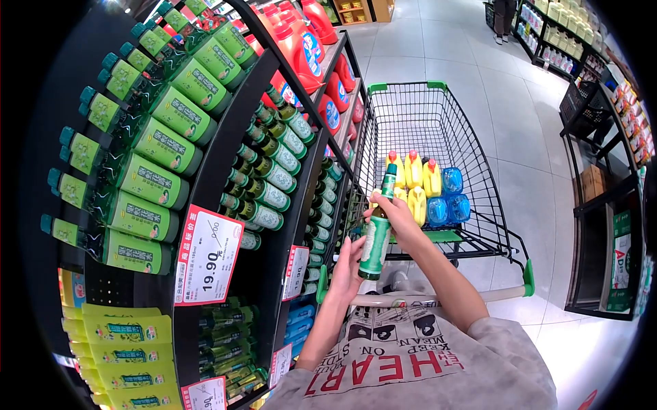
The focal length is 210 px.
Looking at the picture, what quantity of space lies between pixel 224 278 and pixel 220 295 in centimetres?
3.2

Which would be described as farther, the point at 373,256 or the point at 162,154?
the point at 373,256

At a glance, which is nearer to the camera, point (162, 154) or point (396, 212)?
point (162, 154)

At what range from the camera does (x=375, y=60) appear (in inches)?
76.90

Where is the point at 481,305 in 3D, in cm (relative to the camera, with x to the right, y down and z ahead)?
(26.1, 17.9, 29.0)

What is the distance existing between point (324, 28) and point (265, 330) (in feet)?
4.131

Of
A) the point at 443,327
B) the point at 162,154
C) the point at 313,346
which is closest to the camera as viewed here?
the point at 162,154

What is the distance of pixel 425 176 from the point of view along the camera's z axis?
776mm

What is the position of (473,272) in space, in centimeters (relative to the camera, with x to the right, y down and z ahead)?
(87.3, 42.0, 112.9)

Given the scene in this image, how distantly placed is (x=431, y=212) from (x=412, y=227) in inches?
16.79

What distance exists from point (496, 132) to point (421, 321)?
1.791 m

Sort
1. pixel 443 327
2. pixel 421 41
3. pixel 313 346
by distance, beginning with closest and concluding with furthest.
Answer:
pixel 443 327 → pixel 313 346 → pixel 421 41

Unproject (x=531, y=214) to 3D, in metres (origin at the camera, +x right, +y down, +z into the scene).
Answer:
(1.387, 0.046, 1.044)

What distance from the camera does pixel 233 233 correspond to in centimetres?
29.4

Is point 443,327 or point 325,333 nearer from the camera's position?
point 443,327

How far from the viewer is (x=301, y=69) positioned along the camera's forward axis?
2.107ft

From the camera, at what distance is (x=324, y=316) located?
14.91 inches

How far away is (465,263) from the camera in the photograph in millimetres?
1161

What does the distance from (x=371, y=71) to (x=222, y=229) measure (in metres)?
2.288

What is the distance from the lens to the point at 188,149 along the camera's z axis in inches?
9.07

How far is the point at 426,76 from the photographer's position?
69.23 inches

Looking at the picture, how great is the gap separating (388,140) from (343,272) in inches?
32.80

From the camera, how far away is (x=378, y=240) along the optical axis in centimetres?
40.5
